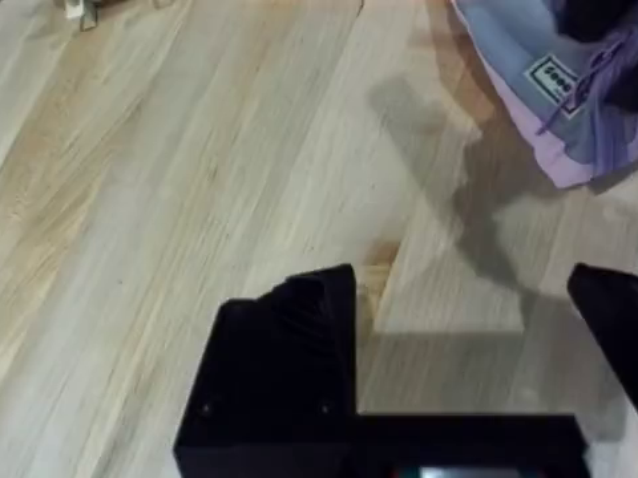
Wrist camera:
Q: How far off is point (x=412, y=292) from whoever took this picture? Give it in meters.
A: 0.308 meters or so.
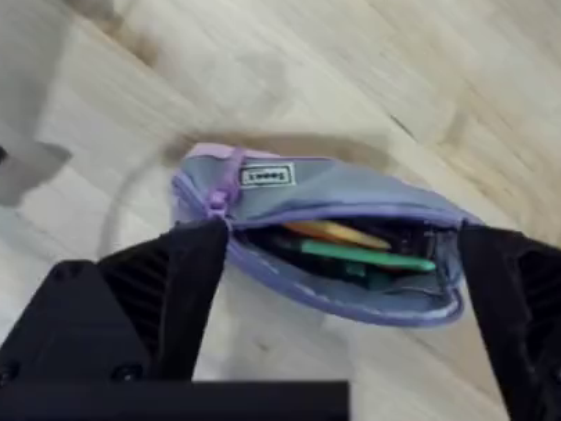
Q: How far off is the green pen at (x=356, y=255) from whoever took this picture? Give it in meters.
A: 0.335 meters or so.
